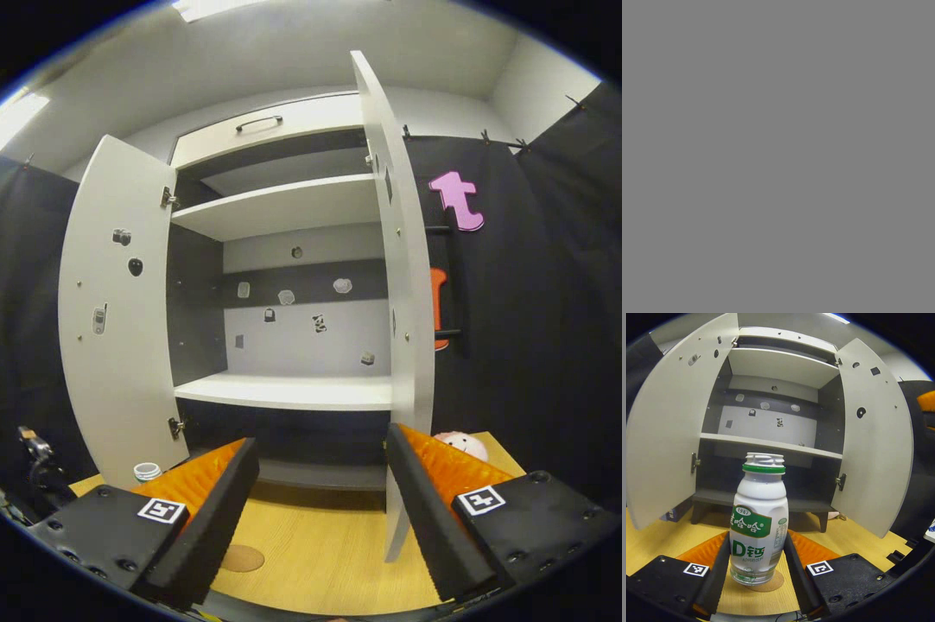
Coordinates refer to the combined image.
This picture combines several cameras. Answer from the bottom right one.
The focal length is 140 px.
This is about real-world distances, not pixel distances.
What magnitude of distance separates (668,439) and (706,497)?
242mm

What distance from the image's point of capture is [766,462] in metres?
0.100

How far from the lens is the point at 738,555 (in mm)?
102

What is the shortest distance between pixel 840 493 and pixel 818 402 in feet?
1.855

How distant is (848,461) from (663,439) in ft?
1.636

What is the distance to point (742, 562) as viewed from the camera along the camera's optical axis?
10.2cm

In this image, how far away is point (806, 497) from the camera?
20.32 inches

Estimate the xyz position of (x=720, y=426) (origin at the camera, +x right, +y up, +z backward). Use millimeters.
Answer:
(-289, 233, -600)

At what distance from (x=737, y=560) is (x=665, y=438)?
249mm

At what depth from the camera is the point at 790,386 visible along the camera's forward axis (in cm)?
63.9

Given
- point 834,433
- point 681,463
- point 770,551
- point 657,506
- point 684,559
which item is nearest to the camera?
point 684,559

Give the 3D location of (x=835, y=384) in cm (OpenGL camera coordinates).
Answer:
(27.5, 42.2, -48.4)

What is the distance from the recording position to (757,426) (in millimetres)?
639

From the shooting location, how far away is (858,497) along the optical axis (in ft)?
1.124

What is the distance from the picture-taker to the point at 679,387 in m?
0.166

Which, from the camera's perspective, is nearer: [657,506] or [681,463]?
[657,506]

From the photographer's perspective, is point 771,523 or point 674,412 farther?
point 674,412
